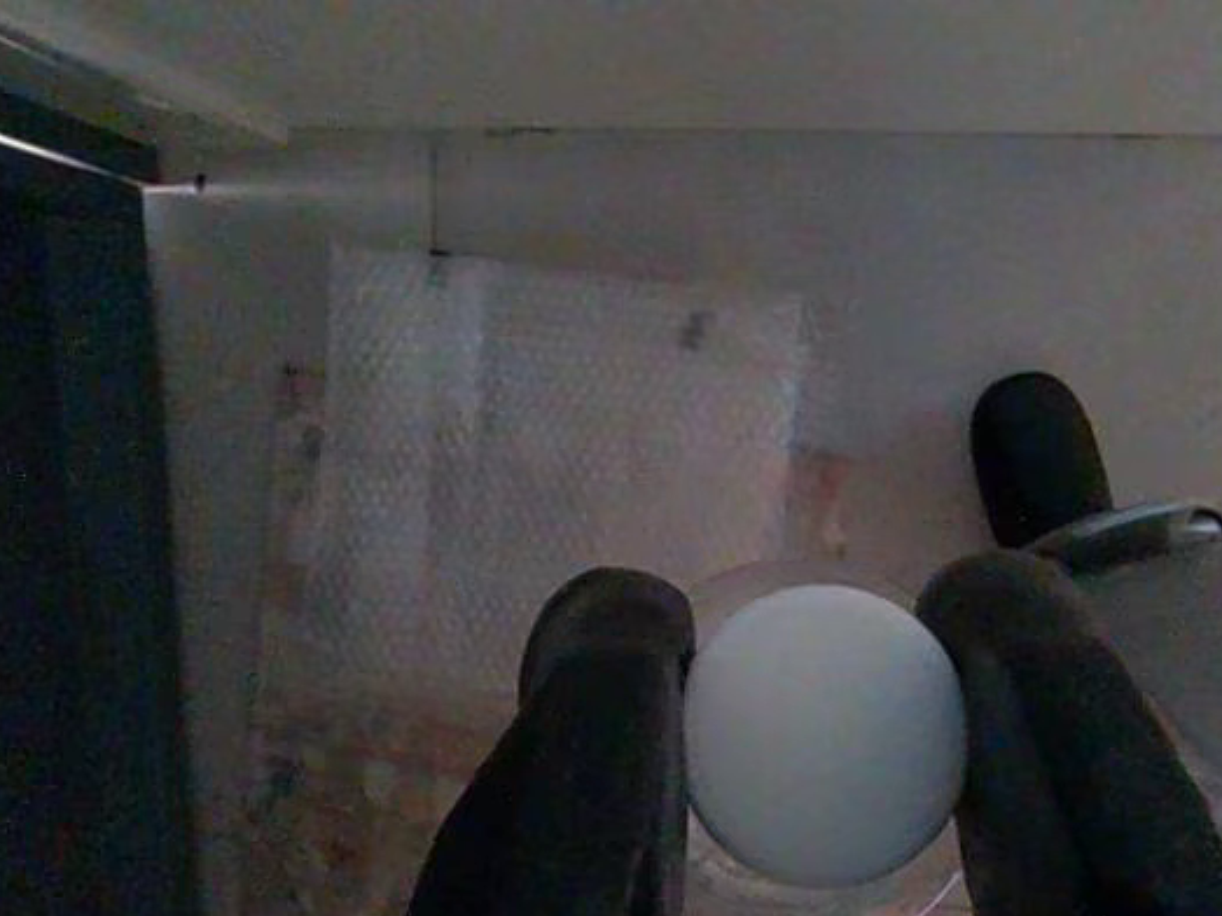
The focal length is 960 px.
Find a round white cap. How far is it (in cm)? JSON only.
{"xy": [823, 730], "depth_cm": 8.7}
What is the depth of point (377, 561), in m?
0.63
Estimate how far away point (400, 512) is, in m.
0.62
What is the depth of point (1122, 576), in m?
0.27
